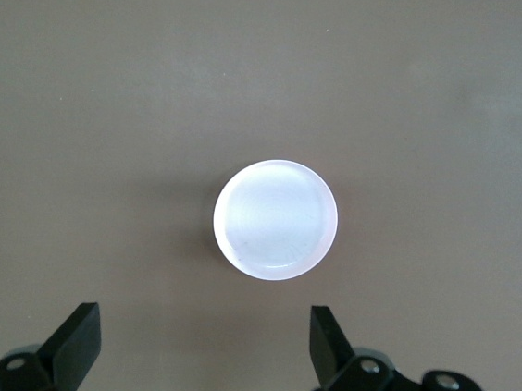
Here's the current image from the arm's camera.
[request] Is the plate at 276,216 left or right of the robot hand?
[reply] right
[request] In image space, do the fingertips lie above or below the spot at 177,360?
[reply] above
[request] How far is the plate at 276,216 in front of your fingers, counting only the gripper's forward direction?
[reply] 15.1 in
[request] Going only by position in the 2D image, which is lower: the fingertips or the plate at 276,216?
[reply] the fingertips
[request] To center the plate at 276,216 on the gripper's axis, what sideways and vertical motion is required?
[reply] 3.2 in to the right / 1.4 in down
